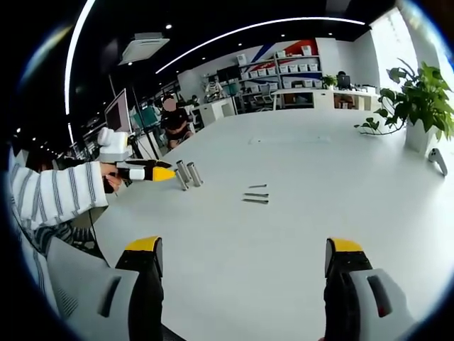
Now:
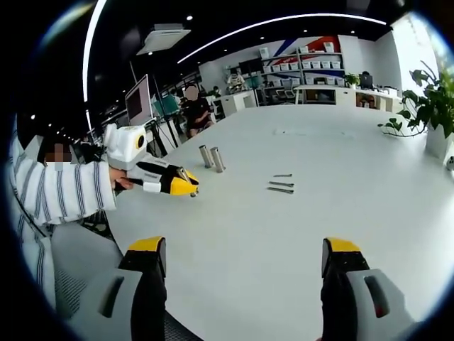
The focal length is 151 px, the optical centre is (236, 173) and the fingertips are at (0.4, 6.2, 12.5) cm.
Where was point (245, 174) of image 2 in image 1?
[221, 187]
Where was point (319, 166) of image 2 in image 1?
[294, 173]
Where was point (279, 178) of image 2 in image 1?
[254, 188]
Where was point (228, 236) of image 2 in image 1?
[207, 247]
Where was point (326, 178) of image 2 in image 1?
[301, 185]
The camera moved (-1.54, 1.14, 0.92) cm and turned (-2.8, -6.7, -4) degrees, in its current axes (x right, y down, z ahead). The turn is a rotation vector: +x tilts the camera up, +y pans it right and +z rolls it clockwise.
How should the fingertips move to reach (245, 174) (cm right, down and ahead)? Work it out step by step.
In image 1: (221, 187)
Lens distortion: small
Without the rotation = (221, 187) rotated by (2.8, 6.7, 4) degrees = (238, 179)
Parallax in x = 238 - 245 = -7 px, too small to triangulate
Estimated depth: about 35.5 cm
Right of the camera: about 1.9 cm
Down from the camera: about 0.1 cm
Offset = (right, down, depth) - fingertips = (1.9, 0.1, 35.5) - (0.4, 6.2, 12.5) = (1.5, -6.1, 23.0) cm
Between the fingers? no
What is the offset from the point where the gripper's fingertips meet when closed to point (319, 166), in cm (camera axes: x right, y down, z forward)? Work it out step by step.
In image 1: (294, 173)
Lens distortion: too large to triangulate
Estimated depth: about 30.6 cm
Right of the camera: about 18.8 cm
Down from the camera: about -1.7 cm
Offset = (right, down, depth) - fingertips = (18.8, -1.7, 30.6) - (0.4, 6.2, 12.5) = (18.4, -7.9, 18.1) cm
Between the fingers? no
